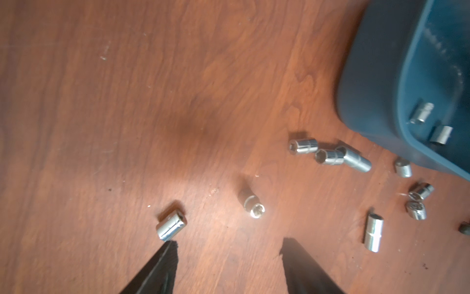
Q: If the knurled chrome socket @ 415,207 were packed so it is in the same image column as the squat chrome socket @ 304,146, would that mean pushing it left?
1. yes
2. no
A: 1
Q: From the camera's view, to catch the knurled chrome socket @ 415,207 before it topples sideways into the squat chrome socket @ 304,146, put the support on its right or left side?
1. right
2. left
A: 2
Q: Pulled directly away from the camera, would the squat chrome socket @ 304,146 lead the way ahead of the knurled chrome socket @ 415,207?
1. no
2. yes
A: 1
